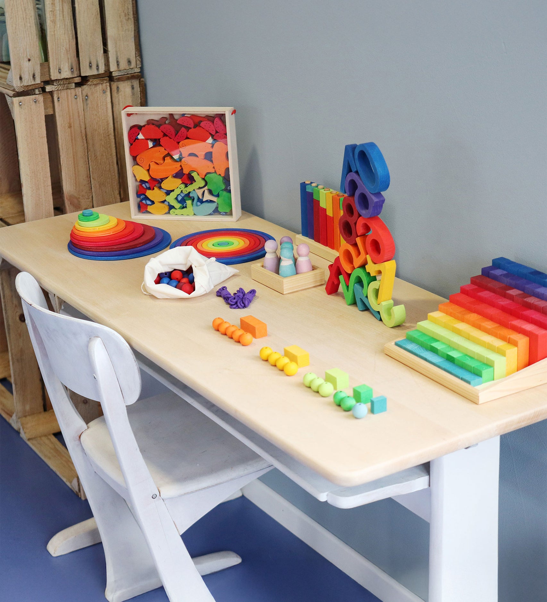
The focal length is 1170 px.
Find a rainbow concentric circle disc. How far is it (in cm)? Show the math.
Position in the image: (227, 244)
Opposite edges: (172, 242), (273, 239)
Size in the image = √((273 - 172)² + (242 - 239)²) = 101 px
Real size ≈ 19.3 cm
Depth = focal length × real size / size in the image = 1170 × 19.3 / 101 = 223.6 cm
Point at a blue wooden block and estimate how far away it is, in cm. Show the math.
Position in the image: (304, 209)
Opposite edges: (303, 182), (305, 236)
Size in the image = √((305 - 303)² + (236 - 182)²) = 54 px
Real size ≈ 10.1 cm
Depth = focal length × real size / size in the image = 1170 × 10.1 / 54 = 218.8 cm
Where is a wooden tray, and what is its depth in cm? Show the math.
Position in the image: (288, 280)
Opposite edges: (251, 276), (324, 281)
Size in the image = √((324 - 251)² + (281 - 276)²) = 73 px
Real size ≈ 12.9 cm
Depth = focal length × real size / size in the image = 1170 × 12.9 / 73 = 206.8 cm
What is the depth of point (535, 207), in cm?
181.2
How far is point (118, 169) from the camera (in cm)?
263.6
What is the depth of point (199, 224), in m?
2.385
